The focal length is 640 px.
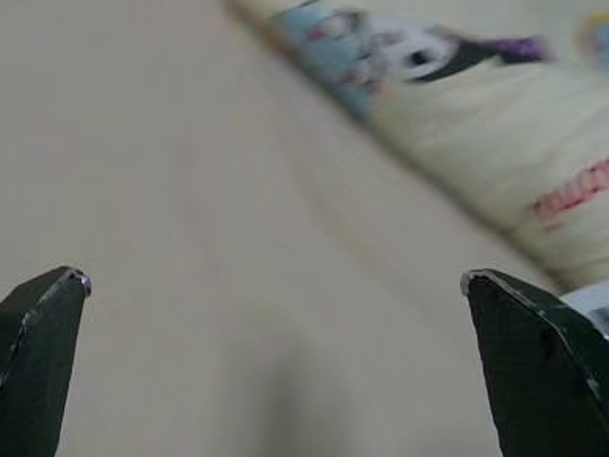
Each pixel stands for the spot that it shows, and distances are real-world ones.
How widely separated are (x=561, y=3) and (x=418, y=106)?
15.44 inches

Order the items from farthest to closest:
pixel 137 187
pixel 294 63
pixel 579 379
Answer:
pixel 294 63 → pixel 137 187 → pixel 579 379

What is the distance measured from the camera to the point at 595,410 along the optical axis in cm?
7.9

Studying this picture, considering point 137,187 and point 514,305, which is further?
point 137,187

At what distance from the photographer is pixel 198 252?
1.535 ft

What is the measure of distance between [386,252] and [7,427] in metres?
0.477

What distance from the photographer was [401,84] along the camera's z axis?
56.8 cm

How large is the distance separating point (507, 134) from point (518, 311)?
49.3cm

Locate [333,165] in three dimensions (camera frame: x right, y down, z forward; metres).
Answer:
(0.024, -0.056, 0.574)

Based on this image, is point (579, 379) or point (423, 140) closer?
point (579, 379)

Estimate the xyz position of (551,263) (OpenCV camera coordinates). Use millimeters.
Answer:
(210, 29, 575)

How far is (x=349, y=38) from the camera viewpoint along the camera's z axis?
1.872 feet

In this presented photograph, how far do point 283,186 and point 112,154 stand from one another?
0.143 m

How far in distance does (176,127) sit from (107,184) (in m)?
0.089

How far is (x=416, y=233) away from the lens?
1.849 feet

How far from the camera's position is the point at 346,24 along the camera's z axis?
570 mm

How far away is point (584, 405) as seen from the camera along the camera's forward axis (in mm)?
81

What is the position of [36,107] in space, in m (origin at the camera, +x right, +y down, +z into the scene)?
(-0.212, -0.096, 0.485)

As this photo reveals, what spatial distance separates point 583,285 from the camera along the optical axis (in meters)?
0.565

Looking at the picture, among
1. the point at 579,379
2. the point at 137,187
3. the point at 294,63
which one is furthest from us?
the point at 294,63

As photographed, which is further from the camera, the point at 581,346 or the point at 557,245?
the point at 557,245

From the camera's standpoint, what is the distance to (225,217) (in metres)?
0.496

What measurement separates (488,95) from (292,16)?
0.189m
